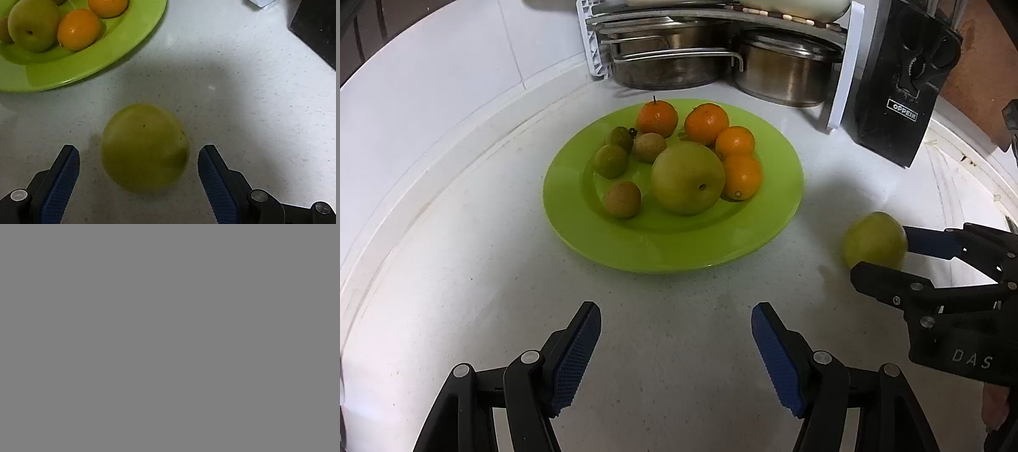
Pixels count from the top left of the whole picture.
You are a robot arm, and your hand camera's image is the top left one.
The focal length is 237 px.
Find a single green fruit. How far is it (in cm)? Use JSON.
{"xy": [145, 147], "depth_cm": 10.6}
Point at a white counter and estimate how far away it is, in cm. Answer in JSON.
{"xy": [269, 98], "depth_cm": 15.9}
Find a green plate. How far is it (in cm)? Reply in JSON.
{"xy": [135, 36], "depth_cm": 18.0}
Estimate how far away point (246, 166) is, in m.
0.134
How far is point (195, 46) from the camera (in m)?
0.195
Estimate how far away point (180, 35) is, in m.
0.204
